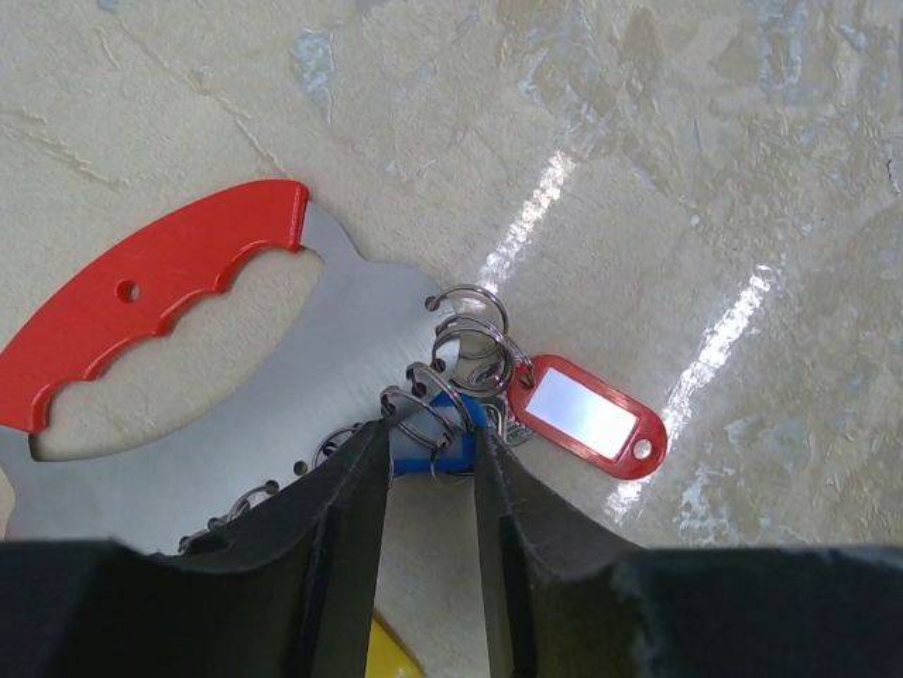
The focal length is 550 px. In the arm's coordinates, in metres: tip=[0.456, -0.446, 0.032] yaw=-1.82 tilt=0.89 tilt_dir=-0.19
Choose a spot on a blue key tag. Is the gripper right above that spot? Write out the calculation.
Blue key tag: pixel (431, 442)
Where the gripper would land: (433, 430)
Gap right in the image ~ 0.000 m
Gap up in the image ~ -0.003 m
Image right, in the arm's axes = (cos(yaw), sin(yaw)) = (cos(-1.82), sin(-1.82)) = (-0.247, -0.969)
Image up, in the arm's axes = (-sin(yaw), cos(yaw)) = (0.969, -0.247)
Move = gap right * image right + gap up * image up = 0.000 * (-0.247, -0.969) + (-0.003) * (0.969, -0.247) = (-0.003, 0.001) m
Target = tip + move = (0.456, -0.446) + (-0.003, 0.001) = (0.453, -0.445) m
Distance to move = sqrt((-0.003)**2 + 0.001**2) = 0.003 m
Lined up (within 0.02 m)? 0.003 < 0.02, so yes
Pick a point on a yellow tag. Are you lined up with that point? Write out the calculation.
Yellow tag: pixel (388, 657)
Where the gripper would land: (433, 430)
Gap right in the image ~ -0.013 m
Gap up in the image ~ -0.066 m
Image right, in the arm's axes = (cos(yaw), sin(yaw)) = (cos(-1.82), sin(-1.82)) = (-0.247, -0.969)
Image up, in the arm's axes = (-sin(yaw), cos(yaw)) = (0.969, -0.247)
Move = gap right * image right + gap up * image up = -0.013 * (-0.247, -0.969) + (-0.066) * (0.969, -0.247) = (-0.061, 0.029) m
Target = tip + move = (0.456, -0.446) + (-0.061, 0.029) = (0.395, -0.417) m
Distance to move = sqrt((-0.061)**2 + 0.029**2) = 0.068 m
Lined up (within 0.02 m)? 0.068 >= 0.02, so no
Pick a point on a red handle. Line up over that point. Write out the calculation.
Red handle: pixel (155, 317)
Where the gripper would land: (433, 430)
Gap right in the image ~ -0.083 m
Gap up in the image ~ 0.033 m
Image right, in the arm's axes = (cos(yaw), sin(yaw)) = (cos(-1.82), sin(-1.82)) = (-0.247, -0.969)
Image up, in the arm's axes = (-sin(yaw), cos(yaw)) = (0.969, -0.247)
Move = gap right * image right + gap up * image up = -0.083 * (-0.247, -0.969) + 0.033 * (0.969, -0.247) = (0.052, 0.072) m
Target = tip + move = (0.456, -0.446) + (0.052, 0.072) = (0.508, -0.374) m
Distance to move = sqrt(0.052**2 + 0.072**2) = 0.089 m
Lined up before moving (within 0.02 m)? 0.089 >= 0.02, so no
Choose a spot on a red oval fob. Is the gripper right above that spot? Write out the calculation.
Red oval fob: pixel (586, 411)
Where the gripper would land: (433, 430)
Gap right in the image ~ 0.044 m
Gap up in the image ~ 0.006 m
Image right, in the arm's axes = (cos(yaw), sin(yaw)) = (cos(-1.82), sin(-1.82)) = (-0.247, -0.969)
Image up, in the arm's axes = (-sin(yaw), cos(yaw)) = (0.969, -0.247)
Move = gap right * image right + gap up * image up = 0.044 * (-0.247, -0.969) + 0.006 * (0.969, -0.247) = (-0.005, -0.044) m
Target = tip + move = (0.456, -0.446) + (-0.005, -0.044) = (0.451, -0.490) m
Distance to move = sqrt((-0.005)**2 + (-0.044)**2) = 0.044 m
Lined up (within 0.02 m)? 0.044 >= 0.02, so no
